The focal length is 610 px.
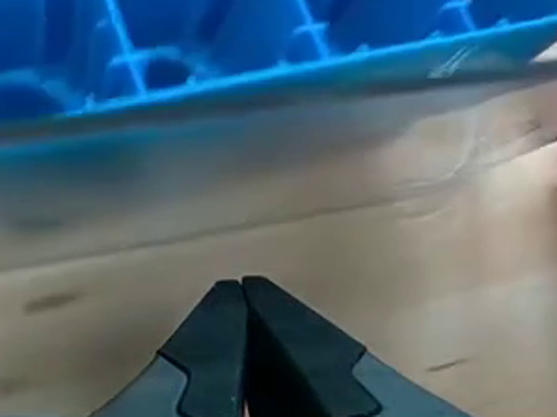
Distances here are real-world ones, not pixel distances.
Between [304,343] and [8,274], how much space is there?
3.37 inches

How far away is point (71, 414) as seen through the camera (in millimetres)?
129

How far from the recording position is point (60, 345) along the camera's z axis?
133 mm

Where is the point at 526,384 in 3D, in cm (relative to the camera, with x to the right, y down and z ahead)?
(6.6, 4.8, 17.6)

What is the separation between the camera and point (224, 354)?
73mm

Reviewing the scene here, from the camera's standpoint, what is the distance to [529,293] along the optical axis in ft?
0.614

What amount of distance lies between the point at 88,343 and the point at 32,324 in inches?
0.53

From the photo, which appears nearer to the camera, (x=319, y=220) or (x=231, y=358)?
(x=231, y=358)

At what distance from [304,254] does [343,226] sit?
1.5cm

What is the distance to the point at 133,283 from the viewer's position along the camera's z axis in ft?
0.472

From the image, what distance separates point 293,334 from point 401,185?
0.362 ft

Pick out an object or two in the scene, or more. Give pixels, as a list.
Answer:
- clear strip [151,185]
- long blue block [224,10]

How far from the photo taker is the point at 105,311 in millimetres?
139

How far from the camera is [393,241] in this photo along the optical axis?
176 millimetres

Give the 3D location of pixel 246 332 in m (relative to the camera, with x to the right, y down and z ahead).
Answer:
(-0.005, 0.017, 0.082)

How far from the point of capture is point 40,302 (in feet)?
0.439

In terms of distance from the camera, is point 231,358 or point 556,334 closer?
point 231,358
